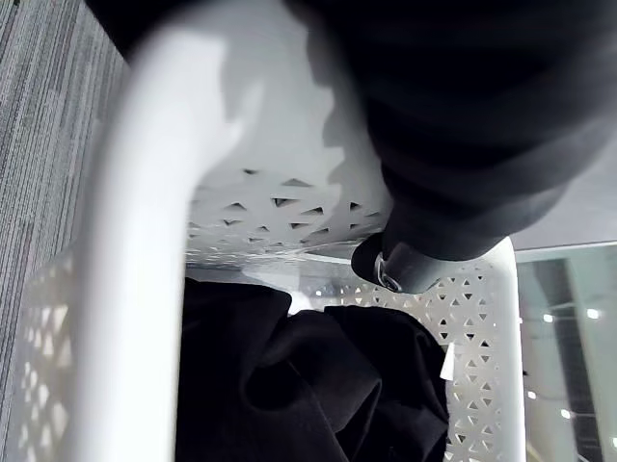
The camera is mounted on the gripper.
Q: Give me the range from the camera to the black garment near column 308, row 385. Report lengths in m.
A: 0.116 meters
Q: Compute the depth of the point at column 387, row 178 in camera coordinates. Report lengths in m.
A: 0.074 meters
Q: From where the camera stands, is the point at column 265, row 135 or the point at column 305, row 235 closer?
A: the point at column 265, row 135
